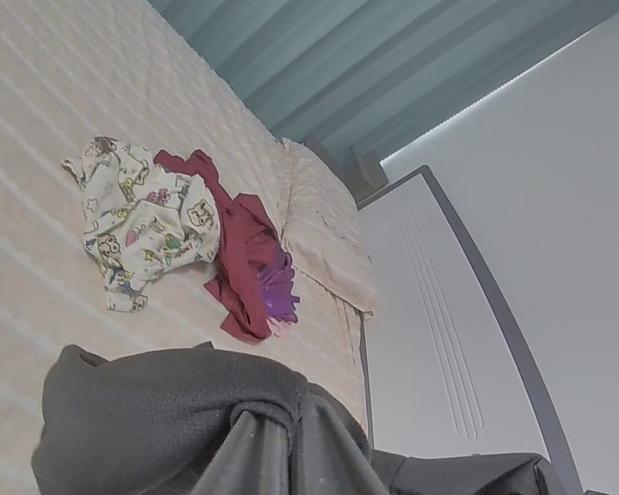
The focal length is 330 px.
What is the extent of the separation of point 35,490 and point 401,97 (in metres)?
1.855

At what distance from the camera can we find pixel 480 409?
67.2 cm

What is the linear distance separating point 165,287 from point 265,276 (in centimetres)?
22.7

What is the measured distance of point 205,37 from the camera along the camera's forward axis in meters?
1.352

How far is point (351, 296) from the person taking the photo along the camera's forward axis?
3.478 ft

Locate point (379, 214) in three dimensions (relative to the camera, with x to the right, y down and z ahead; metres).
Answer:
(0.304, -0.143, 1.430)

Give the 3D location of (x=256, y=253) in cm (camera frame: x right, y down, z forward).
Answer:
(-10.7, 1.3, 66.3)

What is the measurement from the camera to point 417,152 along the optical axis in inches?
64.02

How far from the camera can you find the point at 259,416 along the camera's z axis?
7.9 centimetres

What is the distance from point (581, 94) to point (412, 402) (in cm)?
135.9

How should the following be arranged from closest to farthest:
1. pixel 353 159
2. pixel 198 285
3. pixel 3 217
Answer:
pixel 3 217
pixel 198 285
pixel 353 159

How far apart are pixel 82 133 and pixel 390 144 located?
1555 mm

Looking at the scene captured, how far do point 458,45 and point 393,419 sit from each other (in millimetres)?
1617

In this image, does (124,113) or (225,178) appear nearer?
(124,113)

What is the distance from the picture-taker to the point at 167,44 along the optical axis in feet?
3.177

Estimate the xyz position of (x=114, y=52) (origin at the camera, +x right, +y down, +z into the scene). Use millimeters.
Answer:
(-510, -511, 700)

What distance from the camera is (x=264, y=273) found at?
71.0 centimetres

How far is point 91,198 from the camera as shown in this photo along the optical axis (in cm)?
45.0

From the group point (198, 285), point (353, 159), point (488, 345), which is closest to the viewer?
point (198, 285)

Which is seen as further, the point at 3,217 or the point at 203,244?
the point at 203,244

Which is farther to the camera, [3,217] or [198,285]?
[198,285]

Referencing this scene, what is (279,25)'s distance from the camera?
1.333 m

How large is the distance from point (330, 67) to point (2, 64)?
1.372 m
